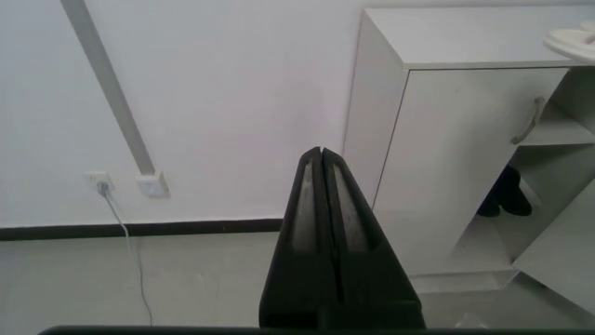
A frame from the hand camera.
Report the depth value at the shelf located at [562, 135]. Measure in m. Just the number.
0.708
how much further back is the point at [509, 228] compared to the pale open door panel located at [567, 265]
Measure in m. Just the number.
0.150
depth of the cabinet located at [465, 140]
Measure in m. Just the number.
0.576
